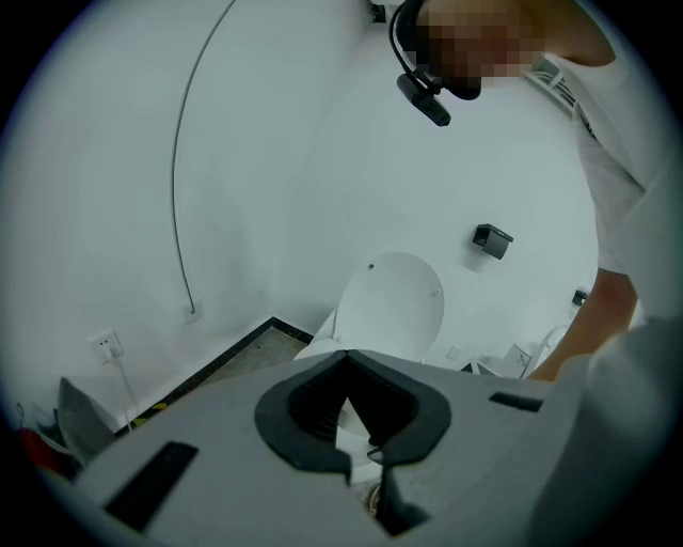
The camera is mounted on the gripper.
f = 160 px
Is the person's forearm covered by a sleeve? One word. No
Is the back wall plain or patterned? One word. Plain
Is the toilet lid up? Yes, it's raised.
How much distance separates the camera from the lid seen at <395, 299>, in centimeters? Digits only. 56.9
